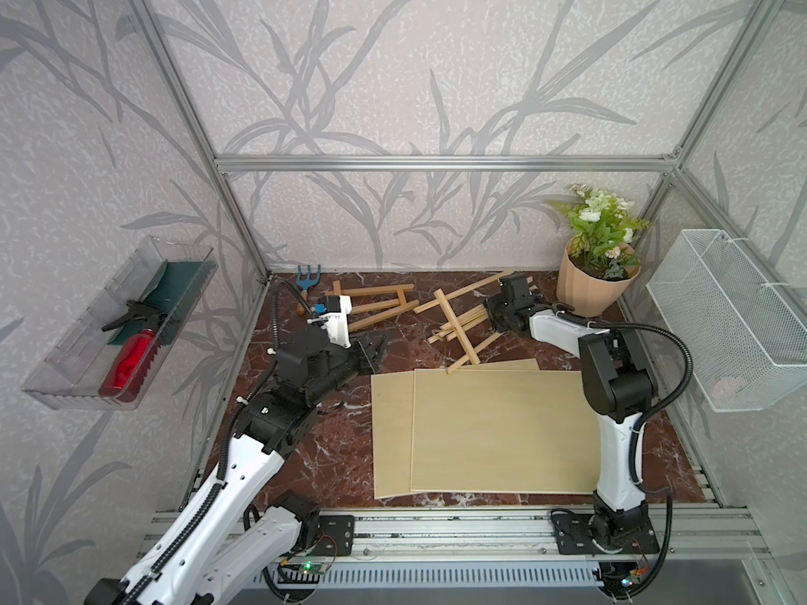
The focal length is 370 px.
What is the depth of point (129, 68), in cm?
71.6
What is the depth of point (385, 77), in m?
0.827
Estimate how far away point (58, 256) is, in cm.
57.8
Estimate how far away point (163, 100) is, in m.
0.806
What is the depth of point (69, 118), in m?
0.594
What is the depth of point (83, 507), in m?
0.620
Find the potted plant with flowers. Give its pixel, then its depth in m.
(599, 262), 1.054 m
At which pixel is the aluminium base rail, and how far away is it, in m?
(398, 549), 0.742 m
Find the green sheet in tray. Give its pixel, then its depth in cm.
(172, 287), 78.0 cm
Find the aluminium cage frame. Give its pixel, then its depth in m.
(676, 175), 0.963 m
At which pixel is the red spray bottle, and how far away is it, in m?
(131, 366), 0.585 m
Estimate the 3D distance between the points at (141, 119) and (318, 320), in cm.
57.6
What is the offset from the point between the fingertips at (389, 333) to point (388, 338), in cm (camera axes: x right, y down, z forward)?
0.0, 0.8, -1.3
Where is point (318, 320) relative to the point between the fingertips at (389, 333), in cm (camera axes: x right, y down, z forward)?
-10.6, -2.7, -9.7
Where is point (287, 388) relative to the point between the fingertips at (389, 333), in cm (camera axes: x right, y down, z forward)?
-12.9, 6.6, -17.0
